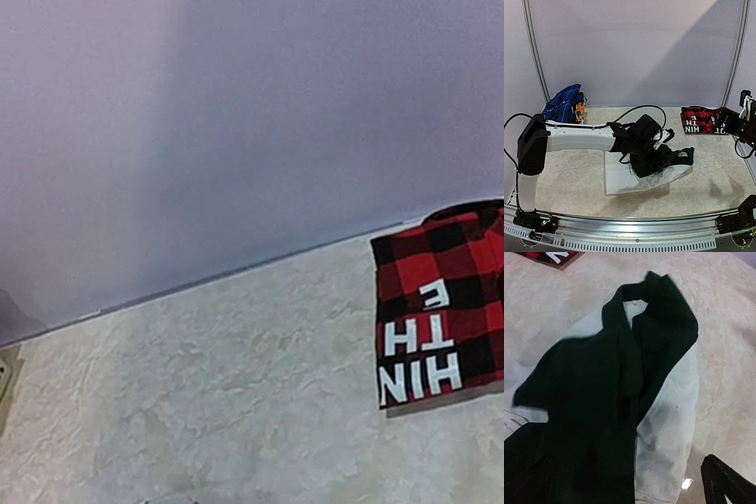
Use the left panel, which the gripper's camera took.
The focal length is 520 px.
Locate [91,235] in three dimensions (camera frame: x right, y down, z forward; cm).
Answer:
(-22.5, -2.5, 70.3)

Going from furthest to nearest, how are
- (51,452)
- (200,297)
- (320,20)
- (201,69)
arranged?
(200,297) → (51,452) → (201,69) → (320,20)

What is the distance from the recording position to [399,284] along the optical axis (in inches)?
19.38

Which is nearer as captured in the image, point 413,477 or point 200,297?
point 413,477

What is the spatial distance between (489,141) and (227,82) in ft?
1.012

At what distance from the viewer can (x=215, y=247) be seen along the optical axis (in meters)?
0.694

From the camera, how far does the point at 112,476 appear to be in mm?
516

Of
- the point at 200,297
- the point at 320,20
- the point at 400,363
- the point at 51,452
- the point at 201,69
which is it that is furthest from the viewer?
the point at 200,297

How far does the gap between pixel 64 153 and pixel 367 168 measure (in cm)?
37.6

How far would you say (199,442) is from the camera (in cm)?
50.1

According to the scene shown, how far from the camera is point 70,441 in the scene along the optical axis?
1.928 feet

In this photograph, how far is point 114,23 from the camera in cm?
51.3

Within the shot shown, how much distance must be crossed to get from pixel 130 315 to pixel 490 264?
49.3 centimetres

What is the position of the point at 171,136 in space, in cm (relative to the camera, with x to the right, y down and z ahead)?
(-9.5, -13.5, 59.7)

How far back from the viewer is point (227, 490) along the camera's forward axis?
44.3cm

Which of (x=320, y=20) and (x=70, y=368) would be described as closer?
(x=320, y=20)

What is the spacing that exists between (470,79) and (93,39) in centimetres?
41.6

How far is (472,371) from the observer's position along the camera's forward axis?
38.7cm

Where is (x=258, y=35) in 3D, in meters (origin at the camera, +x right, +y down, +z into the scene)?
(0.003, -0.227, 0.511)

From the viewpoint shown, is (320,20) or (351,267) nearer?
(320,20)

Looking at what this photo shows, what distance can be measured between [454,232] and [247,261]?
299 mm

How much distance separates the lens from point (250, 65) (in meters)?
0.533

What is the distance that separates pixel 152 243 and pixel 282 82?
0.944 ft
